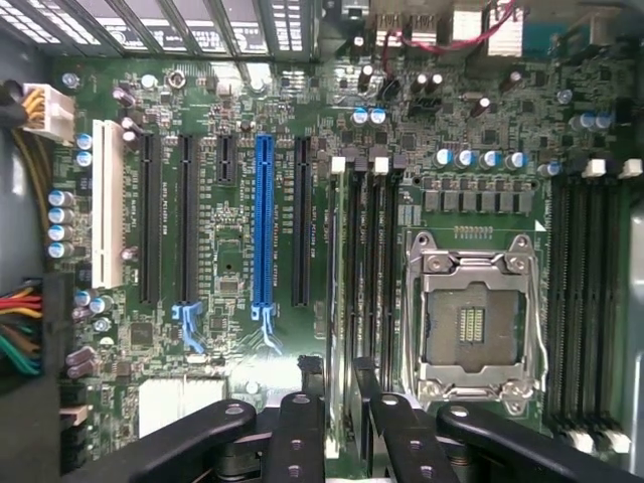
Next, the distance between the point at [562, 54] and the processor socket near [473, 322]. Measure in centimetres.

distance from the point at [562, 54] to the processor socket near [473, 322] is roughly 15.7 cm

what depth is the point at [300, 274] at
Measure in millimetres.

The depth of the point at [300, 274] is 215 mm.

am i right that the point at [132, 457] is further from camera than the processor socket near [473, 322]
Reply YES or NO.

NO

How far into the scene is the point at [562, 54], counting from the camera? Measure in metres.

The distance between the lens and the point at [562, 54] is 0.218 m.

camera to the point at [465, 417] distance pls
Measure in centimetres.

The depth of the point at [465, 417] is 9.8 cm.

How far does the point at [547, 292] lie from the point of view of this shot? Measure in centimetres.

The camera is separated from the point at [547, 292] by 22.3 cm.

